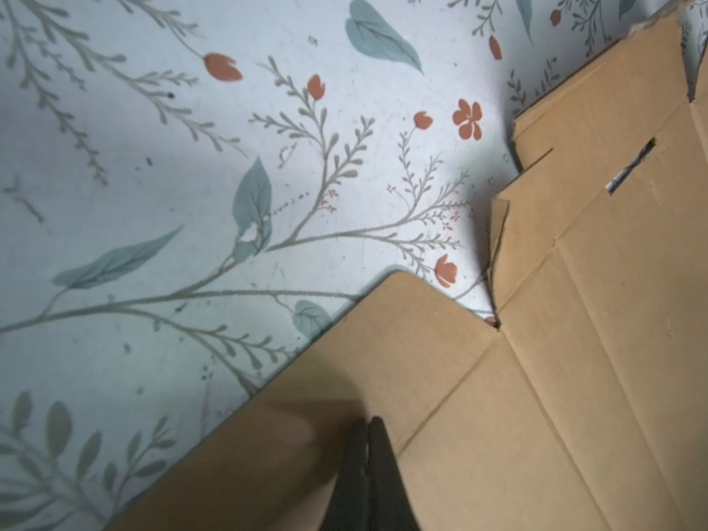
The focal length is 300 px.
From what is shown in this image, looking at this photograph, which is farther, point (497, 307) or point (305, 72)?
point (497, 307)

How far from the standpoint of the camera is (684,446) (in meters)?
0.18

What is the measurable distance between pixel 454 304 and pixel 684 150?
213mm

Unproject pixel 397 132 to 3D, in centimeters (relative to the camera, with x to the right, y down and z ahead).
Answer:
(1.6, -4.6, 11.0)

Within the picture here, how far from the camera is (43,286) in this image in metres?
0.07

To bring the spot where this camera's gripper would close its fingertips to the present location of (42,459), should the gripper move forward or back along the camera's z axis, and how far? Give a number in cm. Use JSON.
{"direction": "back", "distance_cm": 2.1}

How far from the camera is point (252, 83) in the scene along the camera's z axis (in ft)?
0.30

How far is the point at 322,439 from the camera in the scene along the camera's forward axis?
94 mm

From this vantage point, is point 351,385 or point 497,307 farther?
point 497,307

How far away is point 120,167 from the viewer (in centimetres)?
8.0

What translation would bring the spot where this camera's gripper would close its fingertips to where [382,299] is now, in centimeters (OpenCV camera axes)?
(0.7, -4.0, 1.0)

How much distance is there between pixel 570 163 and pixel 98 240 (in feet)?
0.60

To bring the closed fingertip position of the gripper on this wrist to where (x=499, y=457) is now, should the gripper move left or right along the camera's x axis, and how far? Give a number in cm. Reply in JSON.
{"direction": "right", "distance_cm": 5.7}

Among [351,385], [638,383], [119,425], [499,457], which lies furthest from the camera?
[638,383]

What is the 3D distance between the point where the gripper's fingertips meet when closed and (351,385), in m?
0.01

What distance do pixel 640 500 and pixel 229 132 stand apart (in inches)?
10.40

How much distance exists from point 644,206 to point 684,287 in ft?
0.24

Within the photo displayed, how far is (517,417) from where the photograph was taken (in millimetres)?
126

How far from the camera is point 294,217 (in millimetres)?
95

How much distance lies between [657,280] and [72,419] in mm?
278

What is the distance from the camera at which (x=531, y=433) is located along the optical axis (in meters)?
0.13

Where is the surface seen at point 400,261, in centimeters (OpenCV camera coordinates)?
(1.7, -0.1, 10.9)

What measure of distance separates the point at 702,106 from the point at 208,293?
32.4 centimetres

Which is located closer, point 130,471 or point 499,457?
point 130,471

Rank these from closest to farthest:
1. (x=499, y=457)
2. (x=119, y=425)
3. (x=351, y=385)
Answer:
1. (x=119, y=425)
2. (x=351, y=385)
3. (x=499, y=457)

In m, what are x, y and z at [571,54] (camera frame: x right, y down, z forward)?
(0.113, -0.102, 0.149)

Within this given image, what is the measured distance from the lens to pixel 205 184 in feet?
0.28
